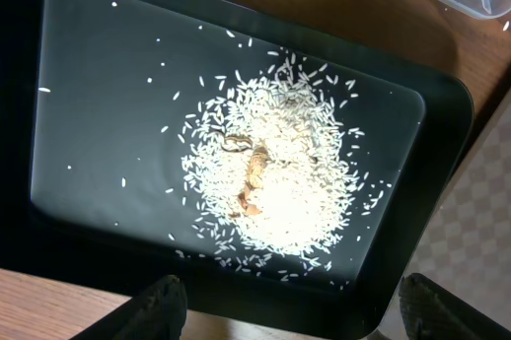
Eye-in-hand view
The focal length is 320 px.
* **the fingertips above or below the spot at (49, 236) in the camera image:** below
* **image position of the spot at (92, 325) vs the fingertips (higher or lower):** lower
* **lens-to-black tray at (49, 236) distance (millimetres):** 229
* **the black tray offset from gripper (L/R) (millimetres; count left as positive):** 173
